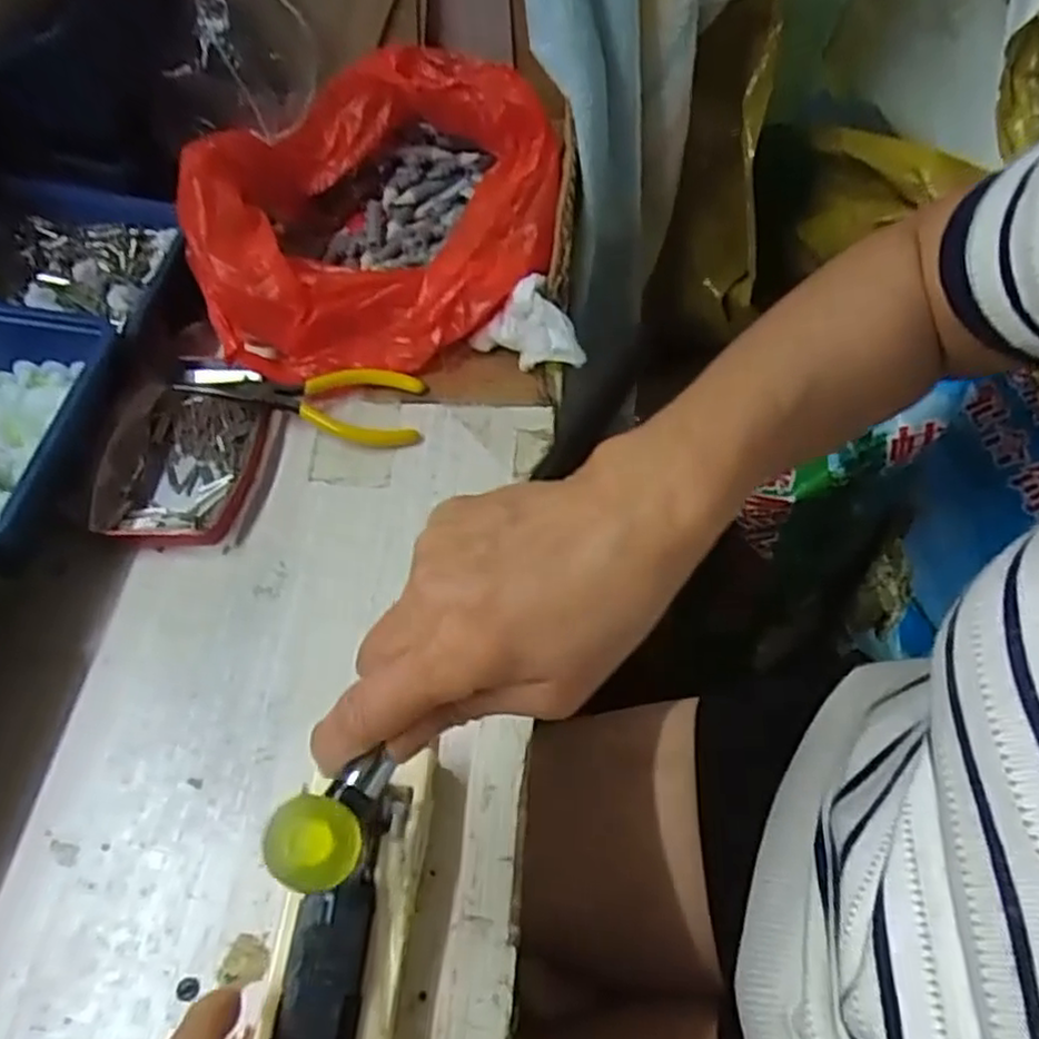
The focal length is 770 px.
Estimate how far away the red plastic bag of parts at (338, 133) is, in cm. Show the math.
Edges: (177, 215), (556, 215)
True span parallel to the image plane ≈ 22.9 cm
Apparent span = 556 − 177 = 379 px
Depth = focal length × true span ÷ apparent span = 770 × 22.9 ÷ 379 = 46.5 cm
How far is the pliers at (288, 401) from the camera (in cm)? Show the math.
Edges: (172, 385), (426, 392)
True span parallel to the image plane ≈ 14.2 cm
Apparent span = √((426 − 172)² + (392 − 385)²) = 254 px
Depth = focal length × true span ÷ apparent span = 770 × 14.2 ÷ 254 = 43.0 cm
